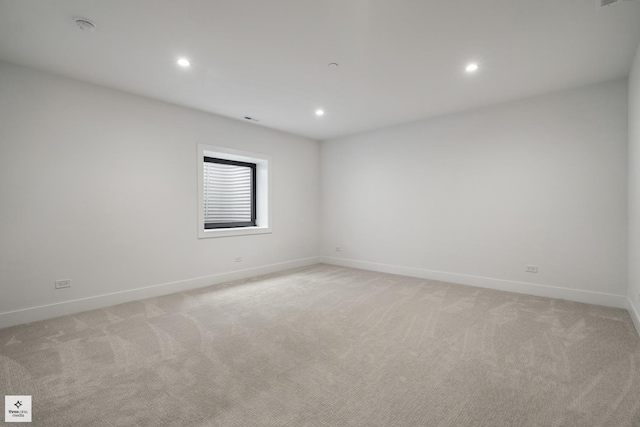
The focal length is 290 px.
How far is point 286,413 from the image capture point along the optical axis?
5.54 ft

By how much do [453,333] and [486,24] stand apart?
2750mm

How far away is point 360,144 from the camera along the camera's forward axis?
5832 millimetres

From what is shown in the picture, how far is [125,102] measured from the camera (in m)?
3.74

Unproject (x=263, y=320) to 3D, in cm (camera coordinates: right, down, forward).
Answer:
(-61, 115, 312)

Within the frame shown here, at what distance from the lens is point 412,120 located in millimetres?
5043

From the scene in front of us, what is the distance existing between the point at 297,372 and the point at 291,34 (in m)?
2.77

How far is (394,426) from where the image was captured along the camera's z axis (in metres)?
1.58

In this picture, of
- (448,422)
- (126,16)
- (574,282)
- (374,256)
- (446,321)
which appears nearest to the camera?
(448,422)

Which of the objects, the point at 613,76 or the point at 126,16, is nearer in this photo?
the point at 126,16

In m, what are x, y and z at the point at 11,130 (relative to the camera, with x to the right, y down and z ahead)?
(-3.20, -0.86, 3.01)

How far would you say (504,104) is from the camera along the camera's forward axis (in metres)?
4.17

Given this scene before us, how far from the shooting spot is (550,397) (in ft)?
5.97

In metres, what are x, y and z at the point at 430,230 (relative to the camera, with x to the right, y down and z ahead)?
(1.88, 0.29, 4.92)

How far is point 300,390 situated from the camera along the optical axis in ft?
6.25

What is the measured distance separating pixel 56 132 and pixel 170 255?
195 centimetres

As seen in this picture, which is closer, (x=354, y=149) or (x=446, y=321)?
(x=446, y=321)

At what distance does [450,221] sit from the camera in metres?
4.71

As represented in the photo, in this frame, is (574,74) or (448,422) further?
(574,74)

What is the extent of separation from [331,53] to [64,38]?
2.40m

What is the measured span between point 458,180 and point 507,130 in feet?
3.10

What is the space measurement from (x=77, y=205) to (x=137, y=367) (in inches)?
89.9

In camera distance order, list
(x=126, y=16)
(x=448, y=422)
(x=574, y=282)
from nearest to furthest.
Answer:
(x=448, y=422) → (x=126, y=16) → (x=574, y=282)
